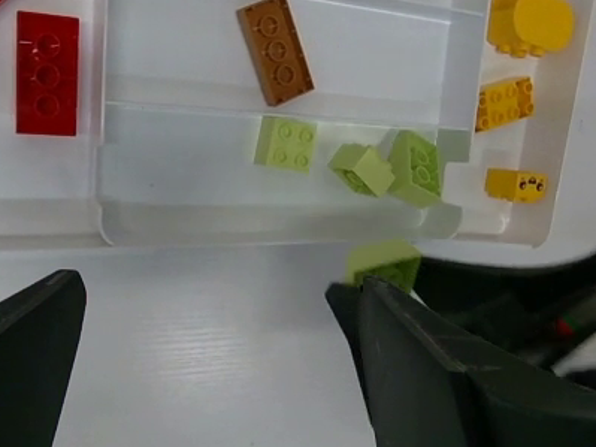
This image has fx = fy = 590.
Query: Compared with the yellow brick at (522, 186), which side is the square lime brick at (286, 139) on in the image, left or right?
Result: left
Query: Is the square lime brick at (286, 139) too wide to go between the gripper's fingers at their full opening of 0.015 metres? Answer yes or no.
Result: yes
